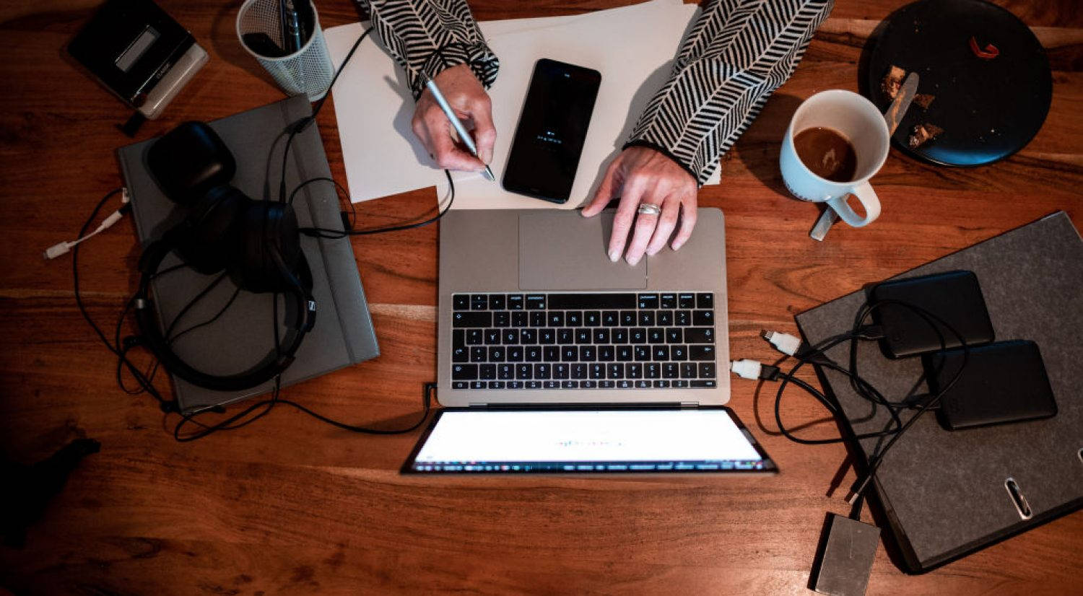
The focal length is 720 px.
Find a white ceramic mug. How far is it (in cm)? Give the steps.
Position in the image: (858, 136)
Edge pixels: (835, 89), (844, 221)
Size in the image = sqrt((844 - 835)^2 + (221 - 89)^2) = 132 px
Real size ≈ 12.9 cm
Depth = focal length * real size / size in the image = 720 * 12.9 / 132 = 70.4 cm
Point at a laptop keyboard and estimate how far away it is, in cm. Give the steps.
Position in the image: (584, 340)
Edge pixels: (452, 342), (714, 340)
Size in the image = sqrt((714 - 452)^2 + (342 - 340)^2) = 262 px
Real size ≈ 26.9 cm
Depth = focal length * real size / size in the image = 720 * 26.9 / 262 = 73.9 cm
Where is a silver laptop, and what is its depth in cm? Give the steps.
Position in the image: (577, 312)
Edge pixels: (439, 299), (727, 327)
Size in the image = sqrt((727 - 439)^2 + (327 - 299)^2) = 289 px
Real size ≈ 29.8 cm
Depth = focal length * real size / size in the image = 720 * 29.8 / 289 = 74.2 cm
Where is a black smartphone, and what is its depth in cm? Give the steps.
Position in the image: (551, 131)
Edge pixels: (532, 196), (571, 64)
Size in the image = sqrt((571 - 532)^2 + (196 - 64)^2) = 138 px
Real size ≈ 14.8 cm
Depth = focal length * real size / size in the image = 720 * 14.8 / 138 = 77.2 cm
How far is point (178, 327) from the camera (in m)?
0.739
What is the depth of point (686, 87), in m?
0.743
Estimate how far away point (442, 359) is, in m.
0.737
